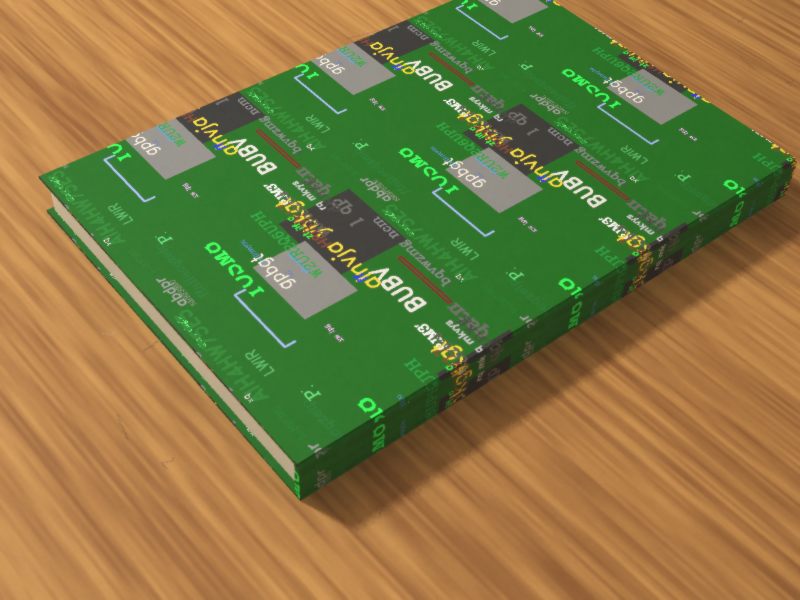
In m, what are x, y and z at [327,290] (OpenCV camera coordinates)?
(-0.019, -0.003, 0.319)

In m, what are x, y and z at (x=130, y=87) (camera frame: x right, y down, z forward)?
(-0.091, -0.072, 0.400)

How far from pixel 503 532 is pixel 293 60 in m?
0.20

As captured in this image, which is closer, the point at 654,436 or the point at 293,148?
the point at 654,436

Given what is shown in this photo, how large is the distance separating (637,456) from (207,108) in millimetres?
171

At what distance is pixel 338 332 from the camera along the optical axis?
309 mm

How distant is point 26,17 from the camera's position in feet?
1.40

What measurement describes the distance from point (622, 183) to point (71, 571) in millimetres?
190

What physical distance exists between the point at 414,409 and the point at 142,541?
0.241 ft

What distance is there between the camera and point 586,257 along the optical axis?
332 mm

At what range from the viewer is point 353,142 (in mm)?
362

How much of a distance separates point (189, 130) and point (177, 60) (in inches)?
2.32

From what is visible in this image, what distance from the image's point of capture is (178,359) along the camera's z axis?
0.32 metres

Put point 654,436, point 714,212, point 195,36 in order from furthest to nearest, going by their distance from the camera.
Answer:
point 195,36 → point 714,212 → point 654,436

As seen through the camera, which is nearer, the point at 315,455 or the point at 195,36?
the point at 315,455

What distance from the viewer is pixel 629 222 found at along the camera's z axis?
0.34 m

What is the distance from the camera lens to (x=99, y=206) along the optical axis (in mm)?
338

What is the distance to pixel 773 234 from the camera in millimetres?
363

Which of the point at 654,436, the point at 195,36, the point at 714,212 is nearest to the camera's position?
the point at 654,436

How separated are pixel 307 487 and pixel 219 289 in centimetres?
6.2

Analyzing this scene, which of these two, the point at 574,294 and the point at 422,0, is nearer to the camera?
the point at 574,294

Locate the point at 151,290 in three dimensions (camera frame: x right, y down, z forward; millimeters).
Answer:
(-66, -3, 316)

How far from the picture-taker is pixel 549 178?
35.4 centimetres
